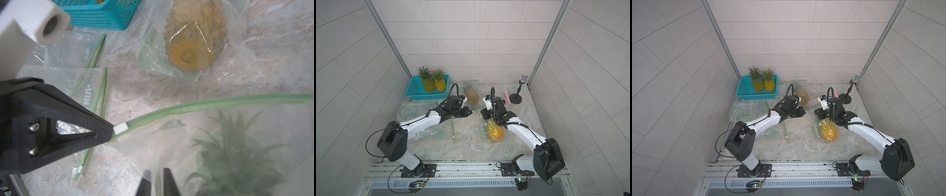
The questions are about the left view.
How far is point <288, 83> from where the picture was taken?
Looks like 22.5 centimetres.

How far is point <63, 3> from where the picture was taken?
Looks like 51.2 centimetres.

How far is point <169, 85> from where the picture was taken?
Looks like 30.6 centimetres.

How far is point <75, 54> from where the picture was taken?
Looks like 45.3 centimetres.

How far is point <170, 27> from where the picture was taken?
Looks like 22.5 centimetres.

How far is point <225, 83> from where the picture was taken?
Looks like 26.2 centimetres.

